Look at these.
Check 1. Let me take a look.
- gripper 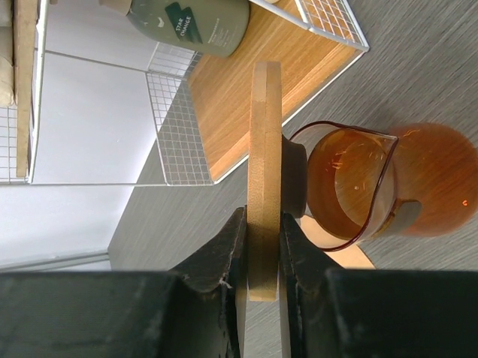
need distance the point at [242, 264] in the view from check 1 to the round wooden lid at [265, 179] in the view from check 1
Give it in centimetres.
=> ~3.4 cm.
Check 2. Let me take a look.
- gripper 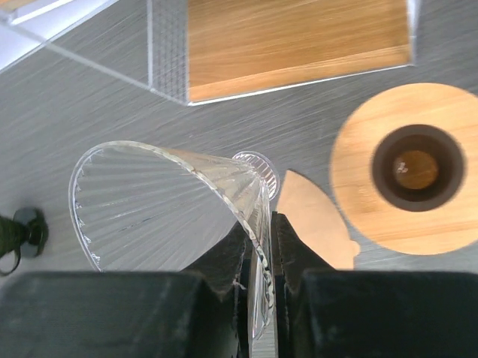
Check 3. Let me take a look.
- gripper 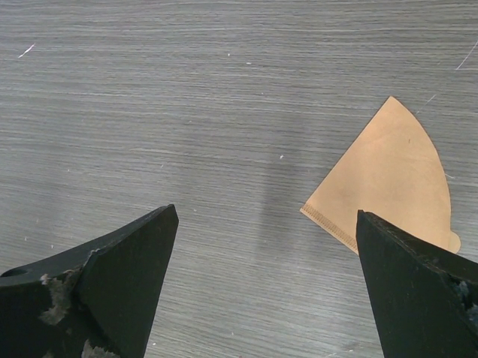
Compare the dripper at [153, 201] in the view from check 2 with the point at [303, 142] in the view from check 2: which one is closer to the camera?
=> The dripper at [153, 201] in the view from check 2.
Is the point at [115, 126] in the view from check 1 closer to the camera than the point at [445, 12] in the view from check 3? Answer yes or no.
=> No.
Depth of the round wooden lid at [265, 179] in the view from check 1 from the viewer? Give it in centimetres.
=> ~11.6 cm.
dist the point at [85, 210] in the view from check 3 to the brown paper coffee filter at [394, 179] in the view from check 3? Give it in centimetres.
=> ~28.9 cm.
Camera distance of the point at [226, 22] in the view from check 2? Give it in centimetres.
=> ~44.2 cm.
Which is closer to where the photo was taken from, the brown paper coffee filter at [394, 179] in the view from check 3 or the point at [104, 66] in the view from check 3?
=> The brown paper coffee filter at [394, 179] in the view from check 3.
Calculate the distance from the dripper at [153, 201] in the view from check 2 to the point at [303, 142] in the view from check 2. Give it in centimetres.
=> ~26.2 cm.
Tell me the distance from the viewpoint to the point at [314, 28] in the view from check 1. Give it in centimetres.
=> ~24.2 cm.
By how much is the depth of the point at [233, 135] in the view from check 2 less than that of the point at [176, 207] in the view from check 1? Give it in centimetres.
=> 19.4 cm.
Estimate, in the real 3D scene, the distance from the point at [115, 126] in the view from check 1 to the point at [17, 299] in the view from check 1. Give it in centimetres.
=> ~68.7 cm.
